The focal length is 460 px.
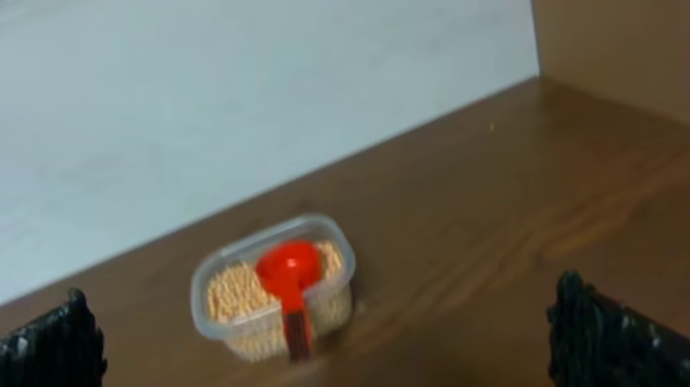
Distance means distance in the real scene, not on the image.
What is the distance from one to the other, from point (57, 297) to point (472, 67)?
28.06 inches

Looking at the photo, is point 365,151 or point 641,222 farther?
point 365,151

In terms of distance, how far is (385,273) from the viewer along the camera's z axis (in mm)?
500

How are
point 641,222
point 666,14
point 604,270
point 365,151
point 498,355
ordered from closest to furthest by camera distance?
point 498,355 → point 604,270 → point 641,222 → point 666,14 → point 365,151

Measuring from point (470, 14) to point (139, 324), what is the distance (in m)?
0.630

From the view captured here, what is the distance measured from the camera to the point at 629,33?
59.3 centimetres

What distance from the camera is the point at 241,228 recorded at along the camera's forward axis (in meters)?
0.647

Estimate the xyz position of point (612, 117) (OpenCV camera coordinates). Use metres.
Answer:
(0.352, -0.101, 0.622)

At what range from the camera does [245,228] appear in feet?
2.110

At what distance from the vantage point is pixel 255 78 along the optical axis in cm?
62.7

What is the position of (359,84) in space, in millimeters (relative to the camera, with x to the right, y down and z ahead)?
(21, -165, 684)

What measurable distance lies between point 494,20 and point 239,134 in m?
0.430

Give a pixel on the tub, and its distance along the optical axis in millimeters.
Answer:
(226, 300), 448 millimeters

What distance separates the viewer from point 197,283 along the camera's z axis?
450 mm

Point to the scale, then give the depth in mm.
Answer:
(289, 267), 442 mm

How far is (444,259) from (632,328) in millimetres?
427

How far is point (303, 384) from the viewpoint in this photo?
41.4cm

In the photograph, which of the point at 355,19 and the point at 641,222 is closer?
the point at 641,222

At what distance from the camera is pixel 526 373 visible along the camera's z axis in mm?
371
